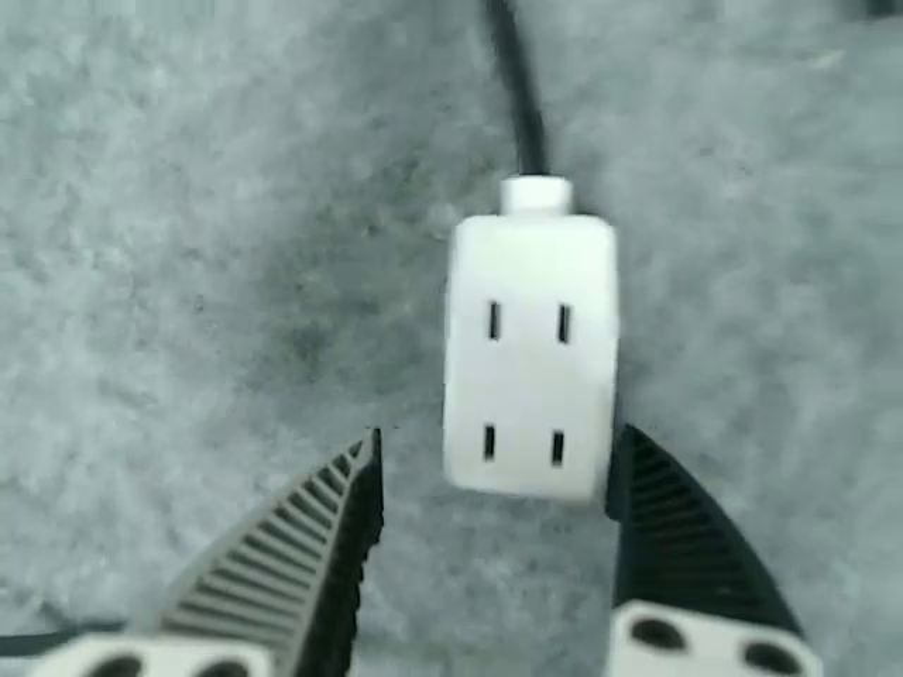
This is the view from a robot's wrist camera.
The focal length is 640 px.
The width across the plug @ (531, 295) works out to 3.3 cm.
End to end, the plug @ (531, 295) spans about 6.2 cm.
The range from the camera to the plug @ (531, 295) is 12.2 cm.
